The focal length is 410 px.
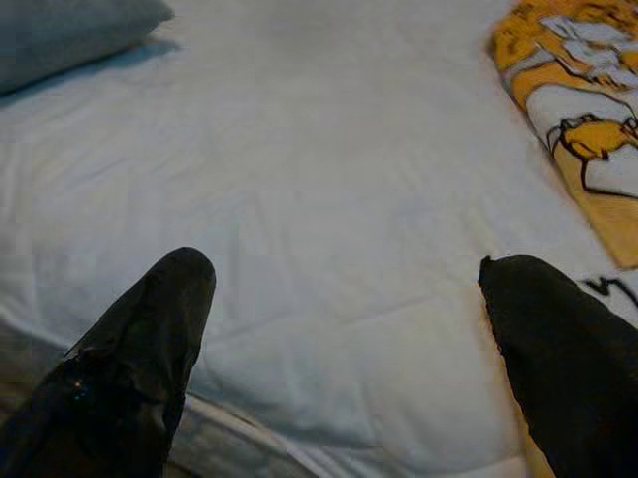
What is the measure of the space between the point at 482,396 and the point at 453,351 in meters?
0.04

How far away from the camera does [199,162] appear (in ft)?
1.35

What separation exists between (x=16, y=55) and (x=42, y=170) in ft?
0.55

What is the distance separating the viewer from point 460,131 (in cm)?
49.2

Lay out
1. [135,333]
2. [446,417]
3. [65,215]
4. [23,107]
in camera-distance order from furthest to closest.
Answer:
[23,107] → [65,215] → [446,417] → [135,333]

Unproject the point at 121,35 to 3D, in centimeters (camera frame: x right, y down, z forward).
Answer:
(-25.9, -26.9, 53.7)

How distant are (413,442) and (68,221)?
328mm

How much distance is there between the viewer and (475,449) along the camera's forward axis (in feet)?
0.87

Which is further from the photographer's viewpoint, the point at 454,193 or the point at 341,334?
the point at 454,193

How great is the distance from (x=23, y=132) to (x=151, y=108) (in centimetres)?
12.9

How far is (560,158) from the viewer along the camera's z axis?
0.44m

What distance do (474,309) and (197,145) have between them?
31.3cm

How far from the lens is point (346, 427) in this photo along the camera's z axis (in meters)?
0.28

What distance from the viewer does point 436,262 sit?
1.126 ft

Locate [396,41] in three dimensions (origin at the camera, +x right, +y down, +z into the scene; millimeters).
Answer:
(136, -337, 693)

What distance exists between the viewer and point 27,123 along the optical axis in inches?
16.88

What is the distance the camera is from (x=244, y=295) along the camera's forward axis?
32.2cm

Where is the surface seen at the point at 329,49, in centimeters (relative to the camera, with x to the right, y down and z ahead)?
(2.0, -30.0, 64.3)

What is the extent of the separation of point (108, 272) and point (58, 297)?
0.04 meters

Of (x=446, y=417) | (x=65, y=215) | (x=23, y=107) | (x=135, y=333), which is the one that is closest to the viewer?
(x=135, y=333)

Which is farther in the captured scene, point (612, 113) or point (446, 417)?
point (612, 113)

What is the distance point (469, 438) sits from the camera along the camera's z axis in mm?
269
